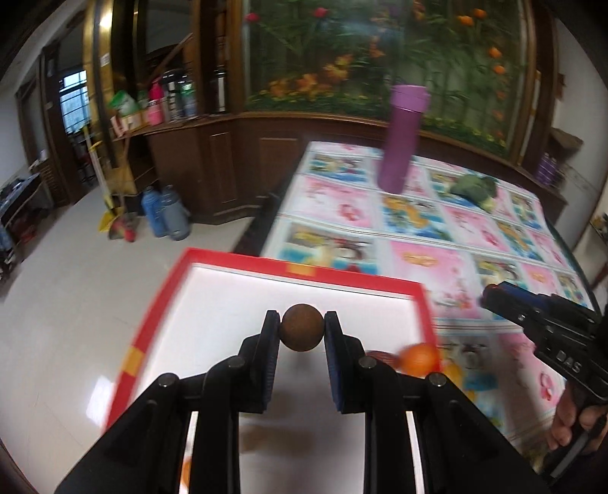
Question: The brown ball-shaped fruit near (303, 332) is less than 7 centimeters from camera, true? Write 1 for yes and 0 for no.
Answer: 0

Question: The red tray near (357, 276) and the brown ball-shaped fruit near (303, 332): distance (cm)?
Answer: 13.5 centimeters

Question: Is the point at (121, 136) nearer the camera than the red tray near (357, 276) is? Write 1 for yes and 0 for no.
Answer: 0

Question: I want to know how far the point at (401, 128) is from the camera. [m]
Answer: 0.343 meters

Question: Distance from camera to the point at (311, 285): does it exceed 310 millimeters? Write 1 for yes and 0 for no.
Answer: 0

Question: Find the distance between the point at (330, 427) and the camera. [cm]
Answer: 14.7 centimeters

